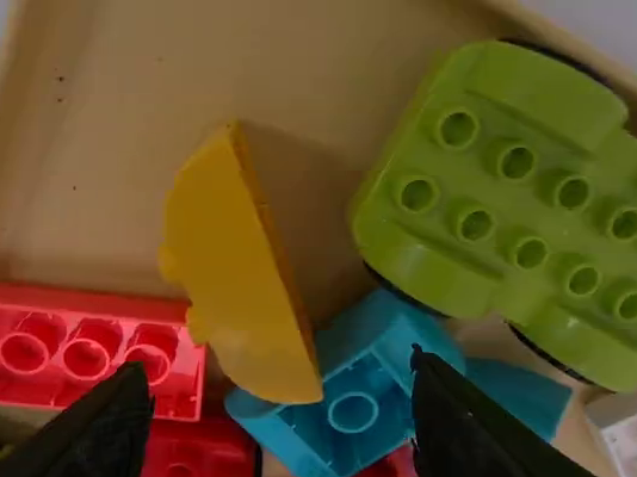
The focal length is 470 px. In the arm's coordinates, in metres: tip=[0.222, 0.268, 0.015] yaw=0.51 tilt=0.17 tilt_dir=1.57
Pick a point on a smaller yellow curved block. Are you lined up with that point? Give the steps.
Smaller yellow curved block: pixel (240, 280)
Where the gripper would land: (278, 355)
Offset right in the image: about -0.008 m
Offset up in the image: about 0.018 m
Image right, in the arm's axes = (cos(yaw), sin(yaw)) = (cos(0.51), sin(0.51)) = (0.873, 0.488)
Image up, in the arm's axes = (-sin(yaw), cos(yaw)) = (-0.488, 0.873)
Move = offset right * image right + offset up * image up = -0.008 * (0.873, 0.488) + 0.018 * (-0.488, 0.873) = (-0.016, 0.012) m
New position = tip + move = (0.222, 0.268) + (-0.016, 0.012) = (0.206, 0.280) m
Distance to move = sqrt((-0.016)^2 + 0.012^2) = 0.02000 m
Lined up (within 0.02 m)? 0.02000 >= 0.02, so no
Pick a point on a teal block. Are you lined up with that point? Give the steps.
Teal block: pixel (365, 398)
Where the gripper would land: (278, 355)
Offset right in the image: about 0.023 m
Offset up in the image: about -0.022 m
Image right, in the arm's axes = (cos(yaw), sin(yaw)) = (cos(0.51), sin(0.51)) = (0.873, 0.488)
Image up, in the arm's axes = (-sin(yaw), cos(yaw)) = (-0.488, 0.873)
Move = offset right * image right + offset up * image up = 0.023 * (0.873, 0.488) + (-0.022) * (-0.488, 0.873) = (0.031, -0.008) m
New position = tip + move = (0.222, 0.268) + (0.031, -0.008) = (0.253, 0.260) m
Distance to move = sqrt(0.031^2 + (-0.008)^2) = 0.032 m
Lined up (within 0.02 m)? 0.032 >= 0.02, so no
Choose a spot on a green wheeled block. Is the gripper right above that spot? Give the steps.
Green wheeled block: pixel (508, 184)
Where the gripper would land: (278, 355)
Offset right in the image: about 0.051 m
Offset up in the image: about 0.037 m
Image right, in the arm's axes = (cos(yaw), sin(yaw)) = (cos(0.51), sin(0.51)) = (0.873, 0.488)
Image up, in the arm's axes = (-sin(yaw), cos(yaw)) = (-0.488, 0.873)
Move = offset right * image right + offset up * image up = 0.051 * (0.873, 0.488) + 0.037 * (-0.488, 0.873) = (0.026, 0.057) m
New position = tip + move = (0.222, 0.268) + (0.026, 0.057) = (0.248, 0.325) m
Distance to move = sqrt(0.026^2 + 0.057^2) = 0.063 m
Lined up (within 0.02 m)? 0.063 >= 0.02, so no
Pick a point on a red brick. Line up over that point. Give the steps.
Red brick: pixel (85, 340)
Where the gripper would land: (278, 355)
Offset right in the image: about -0.050 m
Offset up in the image: about -0.007 m, ignoring height (the point only appears above the landing spot because of the viewpoint)
Image right, in the arm's axes = (cos(yaw), sin(yaw)) = (cos(0.51), sin(0.51)) = (0.873, 0.488)
Image up, in the arm's axes = (-sin(yaw), cos(yaw)) = (-0.488, 0.873)
Move = offset right * image right + offset up * image up = -0.050 * (0.873, 0.488) + (-0.007) * (-0.488, 0.873) = (-0.040, -0.031) m
New position = tip + move = (0.222, 0.268) + (-0.040, -0.031) = (0.182, 0.237) m
Distance to move = sqrt((-0.040)^2 + (-0.031)^2) = 0.051 m
Already lined up (within 0.02 m)? 0.051 >= 0.02, so no
